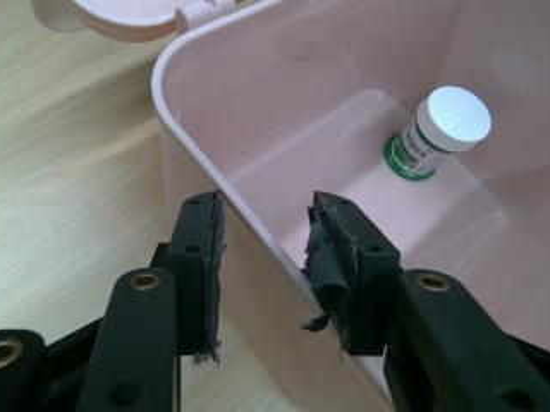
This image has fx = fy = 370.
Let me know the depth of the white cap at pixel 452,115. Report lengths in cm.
About 21.8 cm.
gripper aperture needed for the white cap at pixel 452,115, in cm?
About 3.8 cm.
